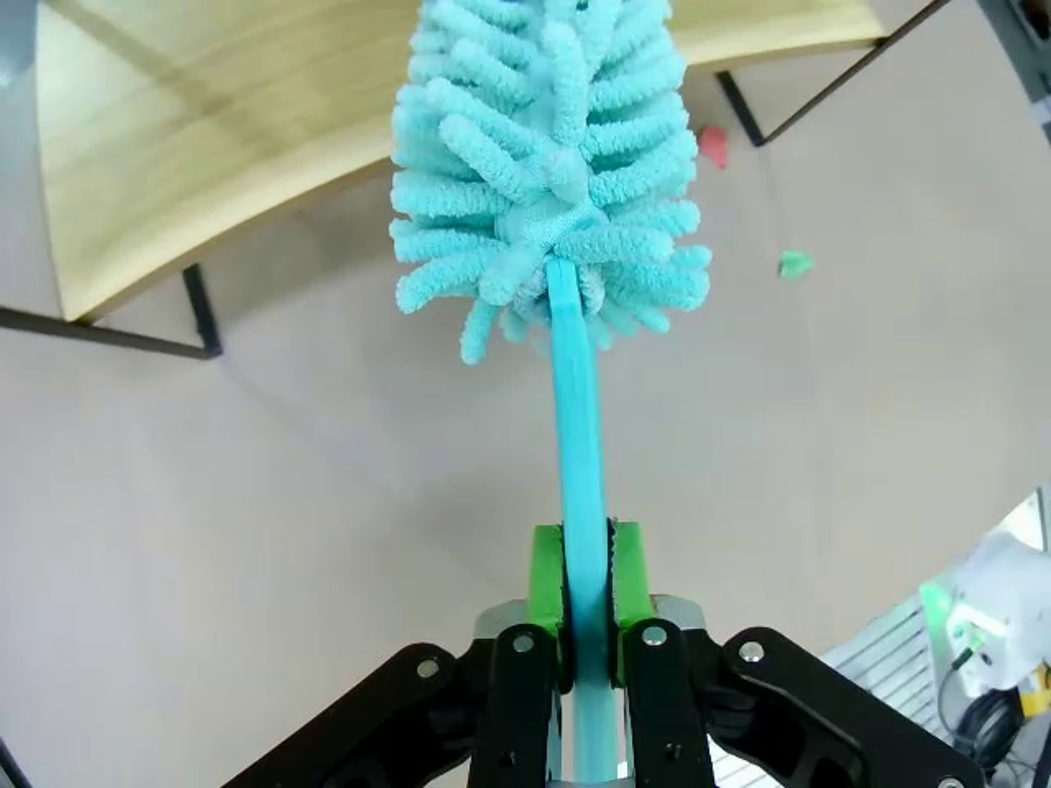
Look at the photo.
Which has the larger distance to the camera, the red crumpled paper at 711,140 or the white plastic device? the white plastic device
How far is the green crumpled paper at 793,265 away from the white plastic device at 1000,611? ~484 mm
